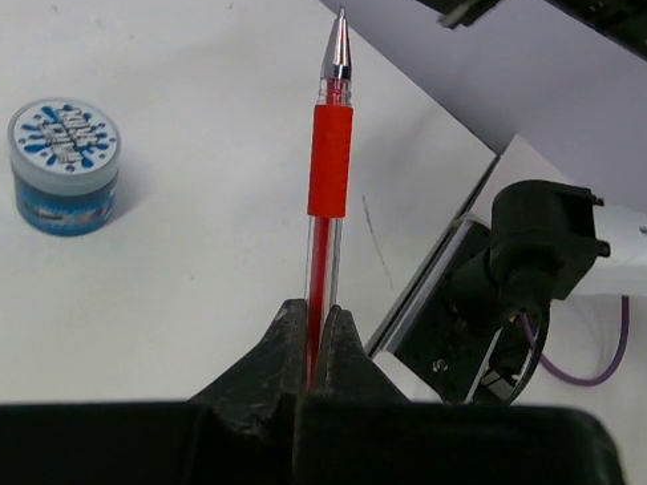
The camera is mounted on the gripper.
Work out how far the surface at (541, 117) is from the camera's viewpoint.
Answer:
Roughly 25.0 inches.
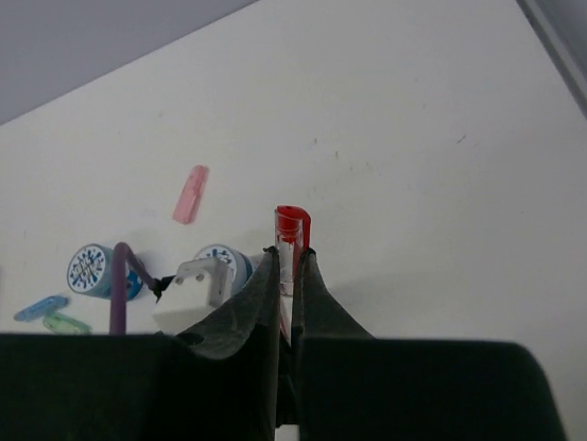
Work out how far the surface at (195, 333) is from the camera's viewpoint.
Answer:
Roughly 3.1 inches.
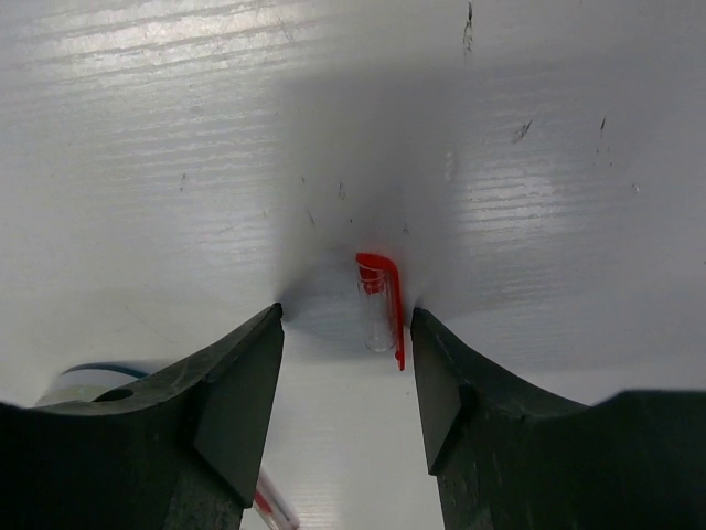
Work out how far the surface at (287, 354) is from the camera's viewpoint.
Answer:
Roughly 6.4 inches.
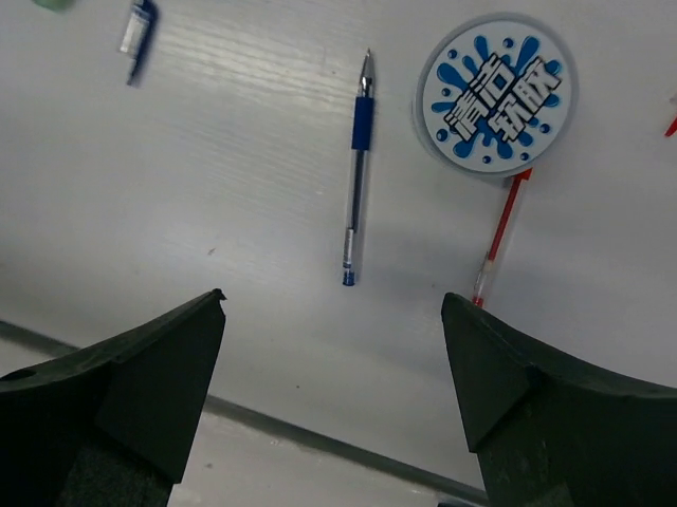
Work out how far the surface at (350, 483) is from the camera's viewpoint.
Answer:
Roughly 11.9 inches.
